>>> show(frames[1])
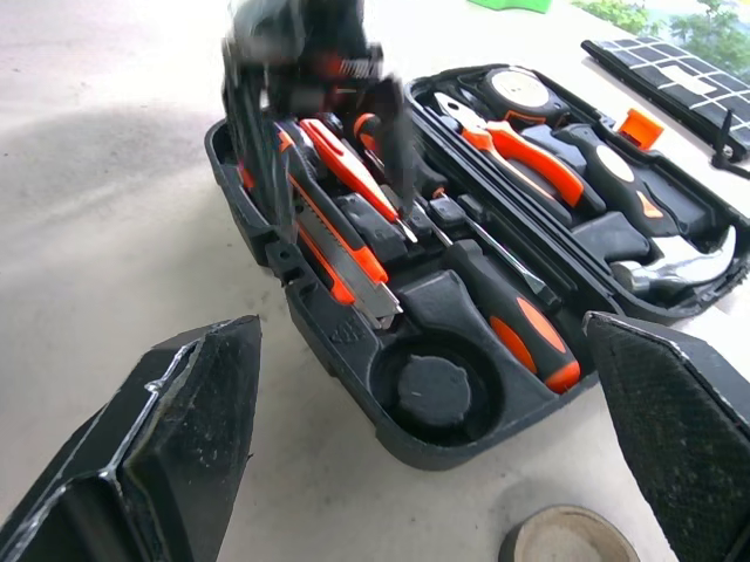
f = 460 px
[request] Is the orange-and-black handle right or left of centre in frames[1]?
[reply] Right
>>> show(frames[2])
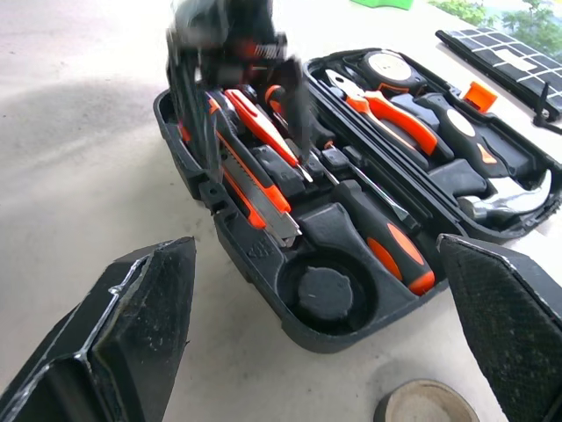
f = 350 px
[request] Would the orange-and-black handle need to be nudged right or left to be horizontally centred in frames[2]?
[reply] Left
